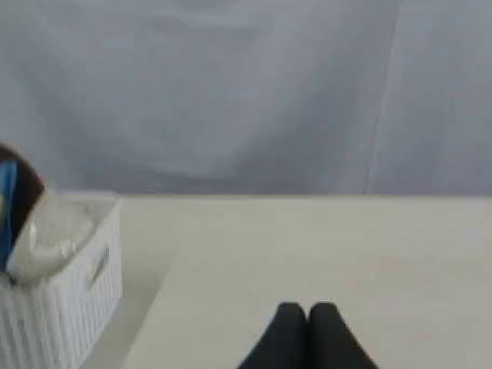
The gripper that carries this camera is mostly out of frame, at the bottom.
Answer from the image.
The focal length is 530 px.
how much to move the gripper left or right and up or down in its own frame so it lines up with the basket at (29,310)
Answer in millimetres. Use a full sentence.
To line the gripper up with the basket at (29,310) in its own frame, it should move 179 millimetres to the left and 121 millimetres down.
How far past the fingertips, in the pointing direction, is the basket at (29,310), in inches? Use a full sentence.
To be level with the basket at (29,310), the gripper must still advance 8.7 inches.
